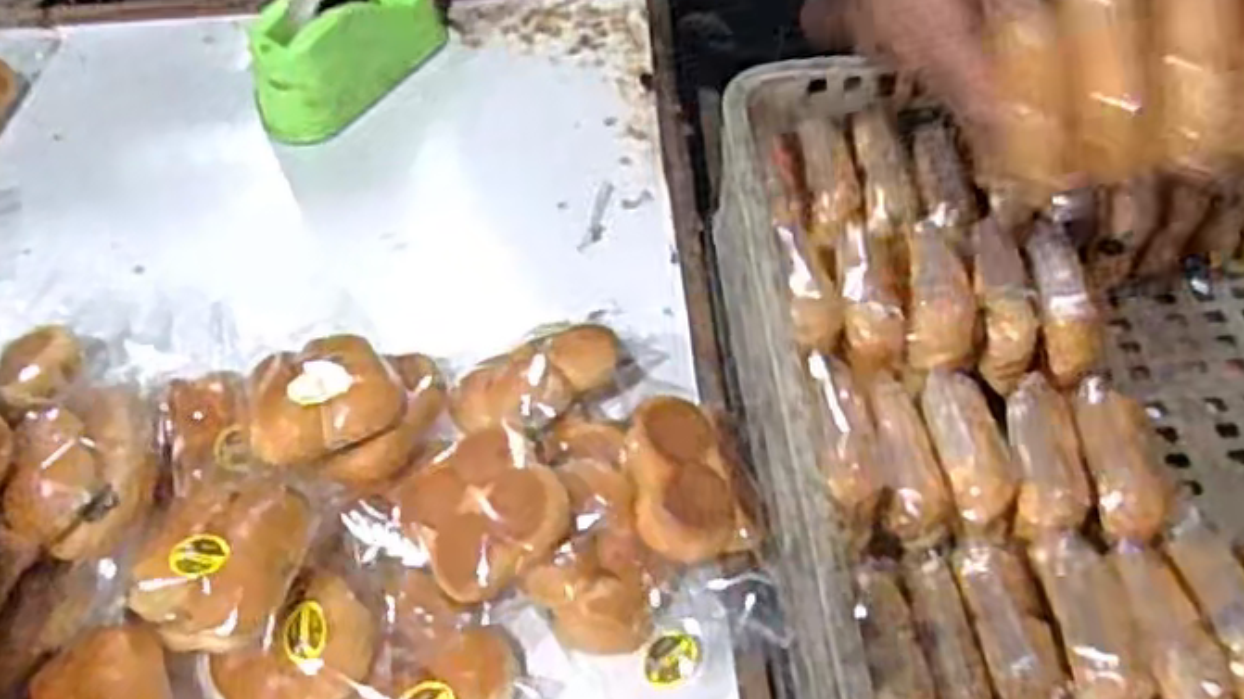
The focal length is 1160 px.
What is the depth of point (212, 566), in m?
0.726
